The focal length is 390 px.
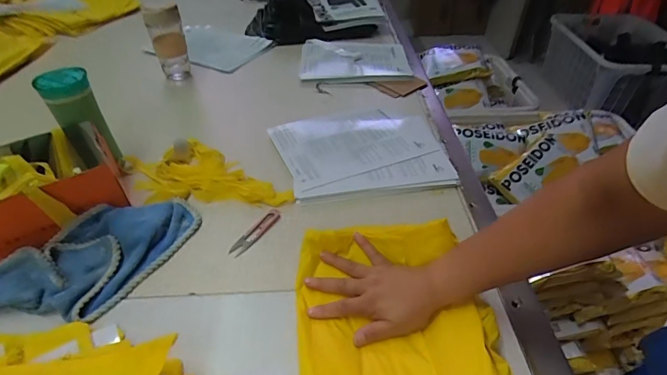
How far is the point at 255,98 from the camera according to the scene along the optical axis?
1.002 m

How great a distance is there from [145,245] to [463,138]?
1422 millimetres

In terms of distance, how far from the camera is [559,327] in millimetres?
1191

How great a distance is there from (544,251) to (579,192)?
0.069 m

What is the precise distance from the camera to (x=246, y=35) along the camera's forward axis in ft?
3.851

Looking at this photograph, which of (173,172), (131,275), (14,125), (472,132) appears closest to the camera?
(131,275)

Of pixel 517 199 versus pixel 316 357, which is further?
pixel 517 199

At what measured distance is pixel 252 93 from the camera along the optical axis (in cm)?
99.0

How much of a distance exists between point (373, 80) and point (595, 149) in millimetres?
1207

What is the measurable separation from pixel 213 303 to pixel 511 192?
1.363 meters

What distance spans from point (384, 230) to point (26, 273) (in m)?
0.501

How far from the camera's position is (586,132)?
1.713 meters

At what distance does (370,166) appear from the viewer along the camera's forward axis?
726 mm

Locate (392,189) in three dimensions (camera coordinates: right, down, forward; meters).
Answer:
(0.105, 0.004, 0.688)

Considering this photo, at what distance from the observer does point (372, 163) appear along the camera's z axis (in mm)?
731

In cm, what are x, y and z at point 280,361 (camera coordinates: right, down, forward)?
(-6.3, 20.7, 46.3)

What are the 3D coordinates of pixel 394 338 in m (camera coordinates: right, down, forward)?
(0.074, 0.182, 0.468)

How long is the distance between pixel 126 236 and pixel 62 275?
3.62 inches

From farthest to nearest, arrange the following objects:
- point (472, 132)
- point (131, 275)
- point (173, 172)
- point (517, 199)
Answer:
point (472, 132)
point (517, 199)
point (173, 172)
point (131, 275)

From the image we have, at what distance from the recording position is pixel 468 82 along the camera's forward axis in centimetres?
220.3

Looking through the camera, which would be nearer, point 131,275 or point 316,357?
point 316,357

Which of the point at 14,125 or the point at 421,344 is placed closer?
the point at 421,344

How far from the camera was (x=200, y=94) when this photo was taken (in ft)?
3.244
